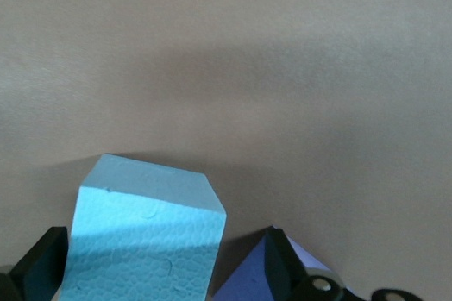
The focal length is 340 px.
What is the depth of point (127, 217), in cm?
13.1
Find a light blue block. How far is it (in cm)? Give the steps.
Pixel: (148, 220)
Opposite edges: (71, 237), (213, 264)
Span in pixels = √((213 - 71)² + (264 - 237)²) = 145 px
True span ≈ 5.8 cm
Distance = focal length × true span / span in pixels = 340 × 5.8 / 145 = 13.6 cm
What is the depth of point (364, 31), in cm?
19.4
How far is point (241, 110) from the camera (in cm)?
19.3
